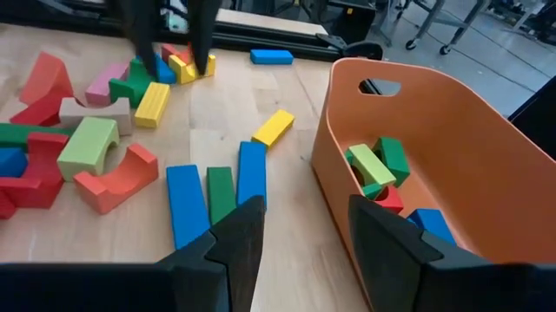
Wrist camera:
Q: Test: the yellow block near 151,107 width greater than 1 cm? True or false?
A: true
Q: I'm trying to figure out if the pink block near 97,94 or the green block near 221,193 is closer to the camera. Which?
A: the green block
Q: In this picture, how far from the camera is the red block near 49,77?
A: 29.7 cm
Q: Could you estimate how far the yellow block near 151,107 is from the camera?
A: 31.9 cm
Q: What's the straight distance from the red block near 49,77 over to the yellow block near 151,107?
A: 10.6 cm
